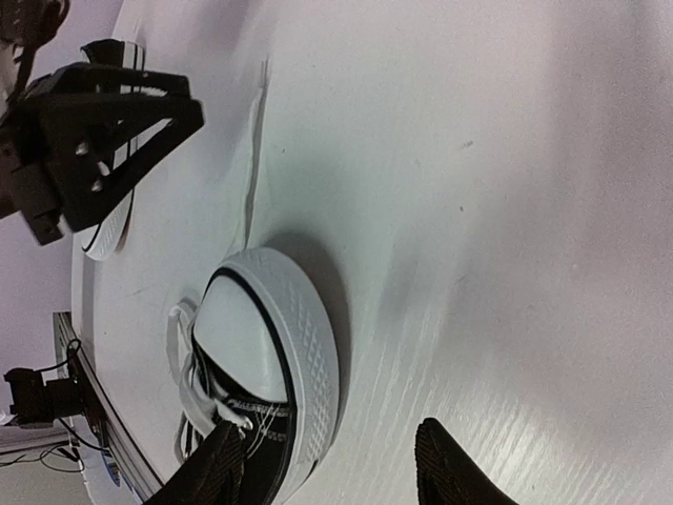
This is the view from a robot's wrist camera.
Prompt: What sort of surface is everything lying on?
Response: A plain, pale tabletop

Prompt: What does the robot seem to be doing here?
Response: Handling a shoe, perhaps its laces

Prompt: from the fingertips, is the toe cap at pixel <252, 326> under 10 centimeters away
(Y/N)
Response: Y

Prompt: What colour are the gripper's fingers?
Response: Black

